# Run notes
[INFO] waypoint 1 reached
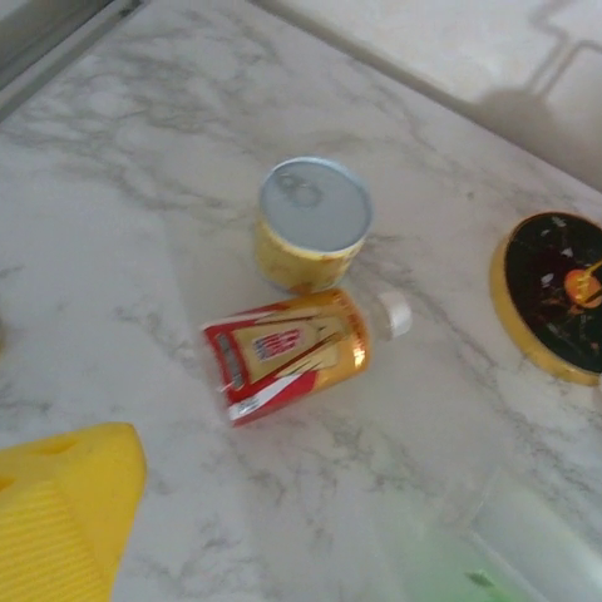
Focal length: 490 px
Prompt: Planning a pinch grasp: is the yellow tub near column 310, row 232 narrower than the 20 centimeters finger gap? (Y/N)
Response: Y.

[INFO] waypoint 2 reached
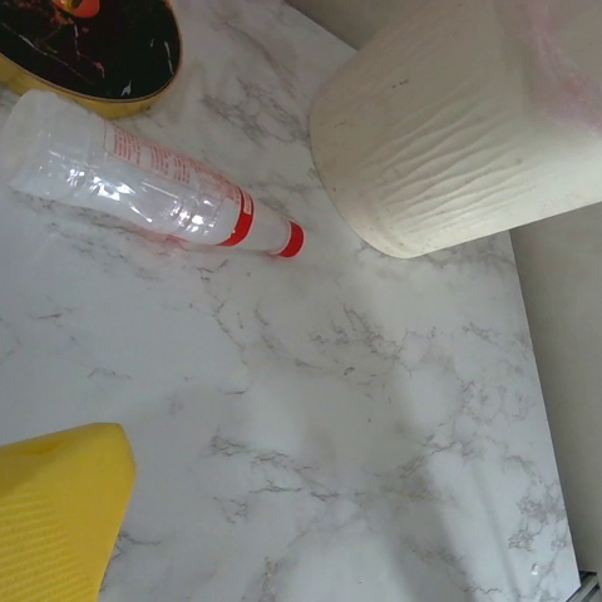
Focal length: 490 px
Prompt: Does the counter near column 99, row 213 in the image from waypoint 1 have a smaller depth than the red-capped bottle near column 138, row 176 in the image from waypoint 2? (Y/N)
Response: N.

